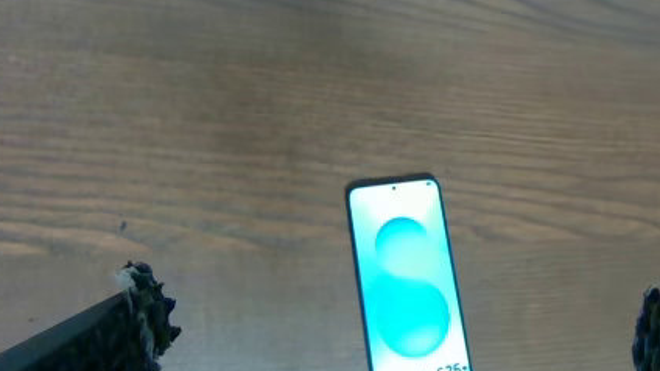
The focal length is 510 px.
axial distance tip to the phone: 24 centimeters
